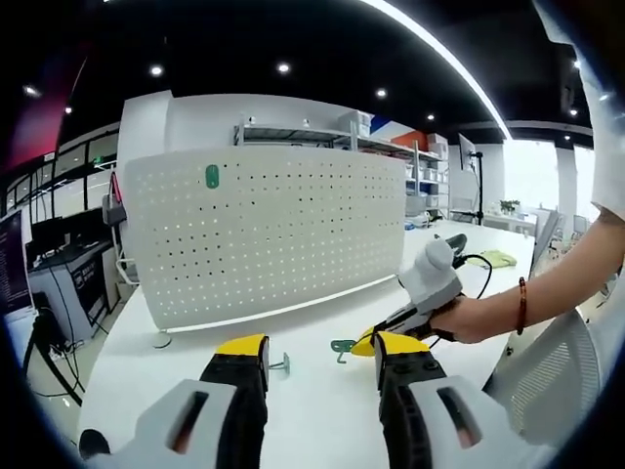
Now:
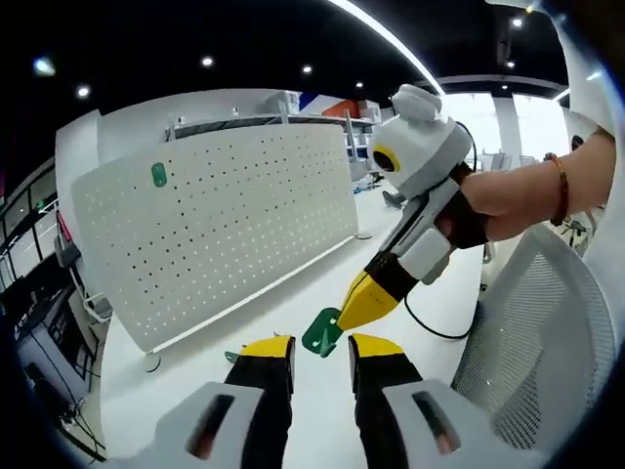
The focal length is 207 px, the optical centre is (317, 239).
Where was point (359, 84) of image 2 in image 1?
[430, 116]
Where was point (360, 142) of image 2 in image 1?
[424, 176]
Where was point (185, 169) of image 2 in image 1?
[238, 177]
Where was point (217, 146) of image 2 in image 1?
[274, 160]
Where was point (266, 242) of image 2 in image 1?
[304, 264]
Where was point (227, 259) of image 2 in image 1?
[262, 271]
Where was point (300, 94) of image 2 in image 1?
[372, 117]
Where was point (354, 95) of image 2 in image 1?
[425, 127]
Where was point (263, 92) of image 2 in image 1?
[335, 108]
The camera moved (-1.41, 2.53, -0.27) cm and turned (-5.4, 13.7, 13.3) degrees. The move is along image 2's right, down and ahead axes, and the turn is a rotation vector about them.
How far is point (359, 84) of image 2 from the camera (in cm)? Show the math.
Match in image 1: (430, 116)
Lens distortion: too large to triangulate
Depth ~ 362.3 cm
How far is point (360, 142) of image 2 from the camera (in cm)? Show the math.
Match in image 1: (424, 176)
Lens distortion: too large to triangulate
Depth ~ 381.3 cm
